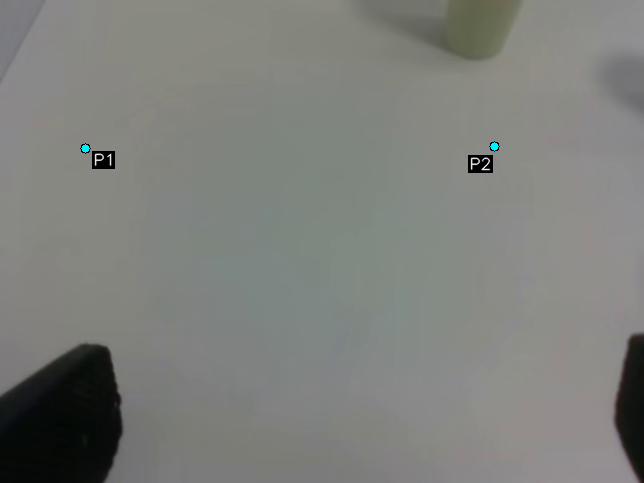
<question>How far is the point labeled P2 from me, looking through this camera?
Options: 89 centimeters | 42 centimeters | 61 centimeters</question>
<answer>42 centimeters</answer>
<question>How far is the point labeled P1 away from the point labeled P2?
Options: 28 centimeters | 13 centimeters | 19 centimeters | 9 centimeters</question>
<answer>28 centimeters</answer>
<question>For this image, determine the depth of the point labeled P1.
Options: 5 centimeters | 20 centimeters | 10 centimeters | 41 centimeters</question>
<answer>41 centimeters</answer>
